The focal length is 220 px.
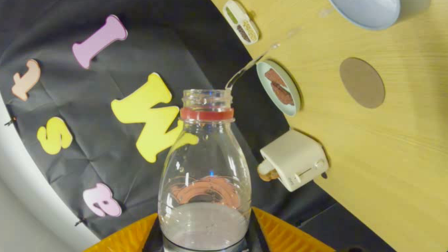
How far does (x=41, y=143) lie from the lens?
968 millimetres

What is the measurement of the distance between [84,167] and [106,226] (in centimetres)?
48.8

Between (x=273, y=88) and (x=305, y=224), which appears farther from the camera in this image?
(x=305, y=224)

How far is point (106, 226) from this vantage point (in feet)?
3.568

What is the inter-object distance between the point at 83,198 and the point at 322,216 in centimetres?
134.1

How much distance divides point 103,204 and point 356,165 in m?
1.246

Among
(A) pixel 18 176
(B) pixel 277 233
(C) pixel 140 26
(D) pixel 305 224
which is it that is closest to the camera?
(B) pixel 277 233

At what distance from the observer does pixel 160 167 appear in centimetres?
96.7

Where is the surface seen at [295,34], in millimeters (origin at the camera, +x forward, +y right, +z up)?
(434, 166, 233)

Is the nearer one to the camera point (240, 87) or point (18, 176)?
point (240, 87)

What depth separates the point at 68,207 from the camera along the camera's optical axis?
1.071 metres

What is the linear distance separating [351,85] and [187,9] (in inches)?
29.72

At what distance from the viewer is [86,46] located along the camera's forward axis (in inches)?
32.57

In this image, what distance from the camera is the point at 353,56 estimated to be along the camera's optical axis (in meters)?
0.306

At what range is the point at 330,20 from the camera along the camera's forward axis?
295mm

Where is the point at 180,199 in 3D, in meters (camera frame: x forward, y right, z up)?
(0.106, -0.022, -0.044)

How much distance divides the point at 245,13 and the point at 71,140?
1.063 m

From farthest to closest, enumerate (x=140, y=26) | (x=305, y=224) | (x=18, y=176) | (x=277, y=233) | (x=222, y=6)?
(x=18, y=176) > (x=305, y=224) > (x=140, y=26) > (x=222, y=6) > (x=277, y=233)

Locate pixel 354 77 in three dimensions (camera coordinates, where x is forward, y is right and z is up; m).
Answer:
(0.340, 0.242, 0.101)

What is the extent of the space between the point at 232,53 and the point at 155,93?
376 mm

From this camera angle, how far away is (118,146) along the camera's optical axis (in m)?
0.955

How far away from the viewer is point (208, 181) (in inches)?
4.15

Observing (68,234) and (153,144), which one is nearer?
(153,144)
